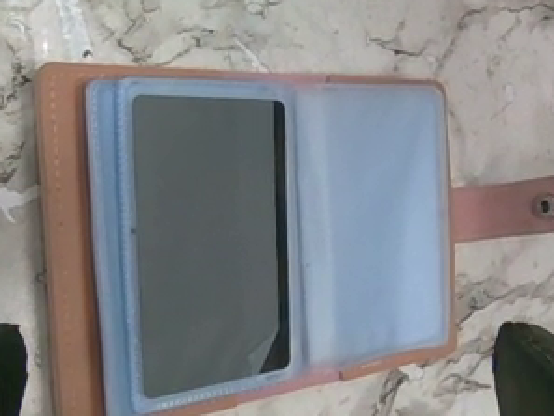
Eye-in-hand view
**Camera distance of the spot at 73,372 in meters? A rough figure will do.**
0.22 metres or so.

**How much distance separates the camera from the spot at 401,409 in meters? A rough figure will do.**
0.30 metres from the camera.

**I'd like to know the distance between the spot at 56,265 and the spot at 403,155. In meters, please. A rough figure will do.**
About 0.13 metres apart.

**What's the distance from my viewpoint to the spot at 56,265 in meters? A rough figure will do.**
It's roughly 0.21 metres from the lens.

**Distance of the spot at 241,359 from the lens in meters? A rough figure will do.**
0.25 metres or so.

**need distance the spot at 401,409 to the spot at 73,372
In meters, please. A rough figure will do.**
Approximately 0.14 metres.

